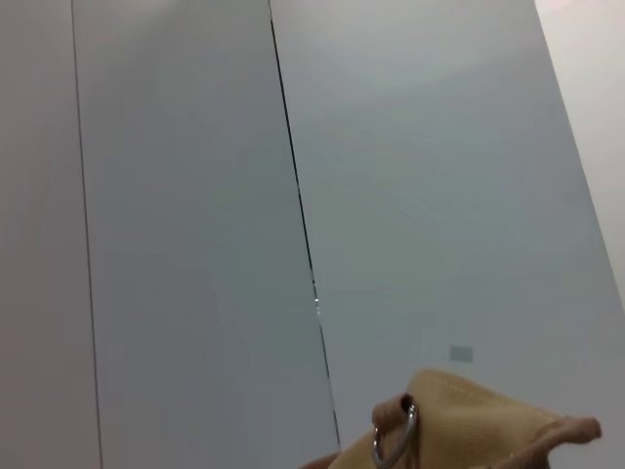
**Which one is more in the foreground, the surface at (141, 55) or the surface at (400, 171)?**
The surface at (141, 55)

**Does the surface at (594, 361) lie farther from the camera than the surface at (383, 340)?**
Nope

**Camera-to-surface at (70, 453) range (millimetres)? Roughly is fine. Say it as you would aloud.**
Five hundred eleven millimetres

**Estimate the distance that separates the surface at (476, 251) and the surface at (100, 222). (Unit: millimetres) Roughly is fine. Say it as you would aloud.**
Four hundred sixty-four millimetres

